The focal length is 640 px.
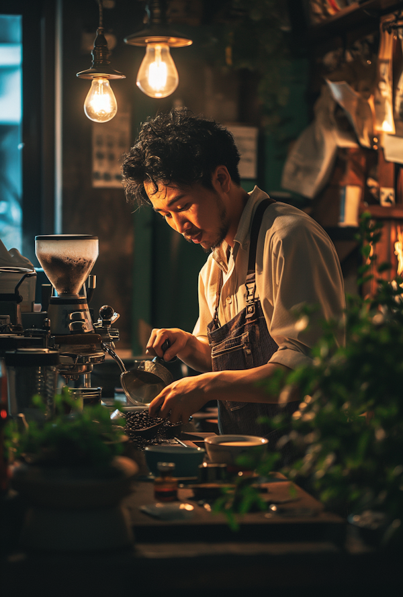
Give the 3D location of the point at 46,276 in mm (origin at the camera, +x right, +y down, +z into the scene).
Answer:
(-625, -89, 2590)

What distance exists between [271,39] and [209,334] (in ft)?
7.47

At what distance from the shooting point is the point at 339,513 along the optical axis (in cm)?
158

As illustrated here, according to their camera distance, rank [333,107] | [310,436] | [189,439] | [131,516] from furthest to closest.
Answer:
[333,107], [189,439], [131,516], [310,436]

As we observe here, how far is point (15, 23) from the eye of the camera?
3.87m

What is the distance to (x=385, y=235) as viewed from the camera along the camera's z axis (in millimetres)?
3686

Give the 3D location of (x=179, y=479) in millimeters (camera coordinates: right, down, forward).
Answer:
(-41, 339, 1205)

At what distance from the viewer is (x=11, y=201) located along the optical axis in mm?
3898

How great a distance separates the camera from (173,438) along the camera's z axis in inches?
68.2

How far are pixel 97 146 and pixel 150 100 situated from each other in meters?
0.40

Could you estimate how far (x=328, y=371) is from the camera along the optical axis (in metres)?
0.84

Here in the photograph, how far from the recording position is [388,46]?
3.26 meters

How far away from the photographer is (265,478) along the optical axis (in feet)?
4.00

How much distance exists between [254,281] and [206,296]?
47 cm

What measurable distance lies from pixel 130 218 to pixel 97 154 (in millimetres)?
409

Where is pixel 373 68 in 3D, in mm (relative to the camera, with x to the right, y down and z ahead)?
(967, -1293, 3617)

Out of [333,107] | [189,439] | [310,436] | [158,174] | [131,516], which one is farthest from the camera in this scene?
[333,107]

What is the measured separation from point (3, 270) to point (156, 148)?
630 mm

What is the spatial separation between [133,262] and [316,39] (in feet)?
5.43

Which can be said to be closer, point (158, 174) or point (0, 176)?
point (158, 174)

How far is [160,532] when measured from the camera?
3.16 ft

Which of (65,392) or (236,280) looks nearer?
(65,392)

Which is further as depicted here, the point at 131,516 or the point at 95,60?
the point at 95,60
